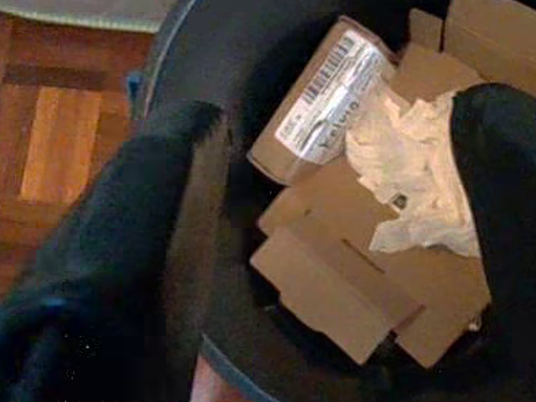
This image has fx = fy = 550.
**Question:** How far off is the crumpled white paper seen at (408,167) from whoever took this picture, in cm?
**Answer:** Close to 37.8 cm.

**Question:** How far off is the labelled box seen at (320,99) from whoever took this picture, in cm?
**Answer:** Close to 38.1 cm.

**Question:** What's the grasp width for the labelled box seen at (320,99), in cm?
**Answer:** My estimate is 4.6 cm.

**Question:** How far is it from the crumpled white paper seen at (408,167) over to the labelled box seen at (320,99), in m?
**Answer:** It comes to 0.077 m.

